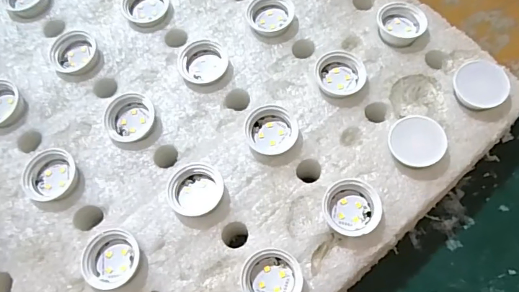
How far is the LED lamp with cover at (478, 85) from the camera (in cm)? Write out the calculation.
Edges: (452, 85), (510, 85)
True size: about 3.9 cm
Size in pixels = 510 - 452 = 58 px
Focal length: about 440 px
Distance = focal length * true size / size in pixels = 440 * 3.9 / 58 = 29.6 cm
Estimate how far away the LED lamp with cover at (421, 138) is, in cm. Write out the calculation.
Edges: (387, 141), (447, 141)
True size: about 3.8 cm
Size in pixels = 447 - 387 = 60 px
Distance = focal length * true size / size in pixels = 440 * 3.8 / 60 = 27.9 cm
